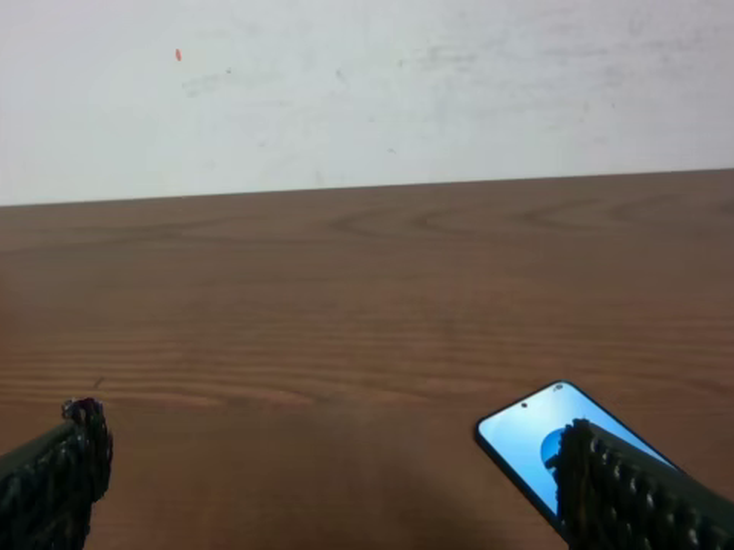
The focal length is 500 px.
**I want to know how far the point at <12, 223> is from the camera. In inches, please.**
Close to 22.4 in.

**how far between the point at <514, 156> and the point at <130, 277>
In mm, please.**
I get 441 mm.

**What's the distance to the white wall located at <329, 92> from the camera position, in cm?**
Maybe 54.8 cm.

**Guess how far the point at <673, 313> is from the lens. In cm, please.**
Approximately 38.5 cm.

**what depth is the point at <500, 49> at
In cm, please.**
Approximately 52.9 cm.

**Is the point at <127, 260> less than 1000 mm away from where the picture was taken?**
yes

